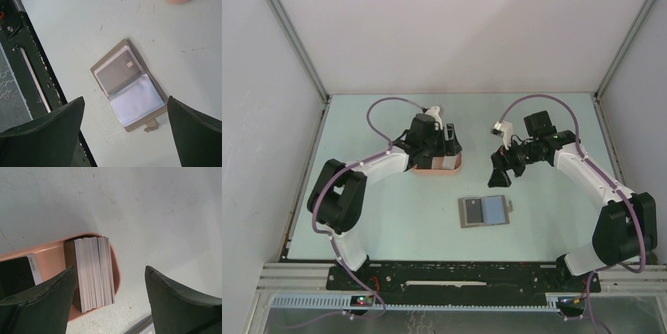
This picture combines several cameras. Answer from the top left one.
sideways move to the grey folding wallet @ [129, 87]:
Right 0.3 inches
the black rail @ [30, 69] camera distance:
15.9 inches
the black rail @ [30, 69] side relative to gripper (left/right):
Left
left or right the grey card @ [119, 71]:
Left
